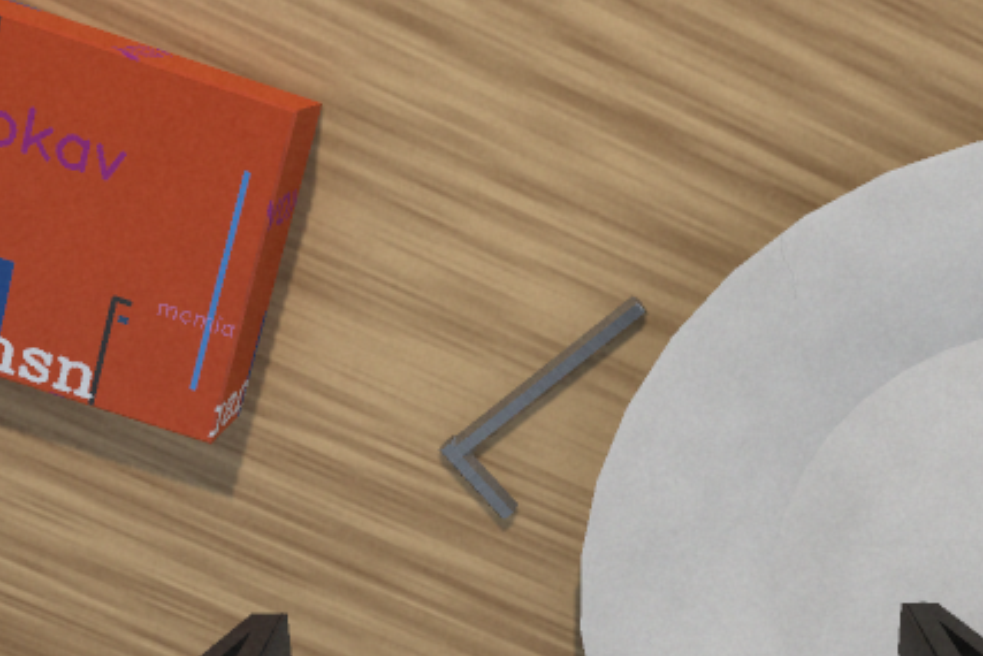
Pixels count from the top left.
Determine the left-right offset of the hex key from the fingertips. (in cm) Digits only. Count right as positive.
=> -1.6
I want to point straight at the box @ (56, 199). In my camera view, up or down?
=> up
How far are the pincers' tips from the plate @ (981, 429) (cm)? Digits only.
=> 13.8
